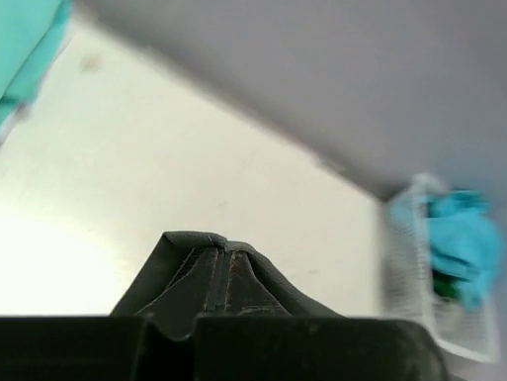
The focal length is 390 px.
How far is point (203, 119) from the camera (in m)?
0.61
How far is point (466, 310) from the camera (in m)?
0.81
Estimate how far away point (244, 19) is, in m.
0.53
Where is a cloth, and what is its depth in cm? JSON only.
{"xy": [464, 238], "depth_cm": 79.1}
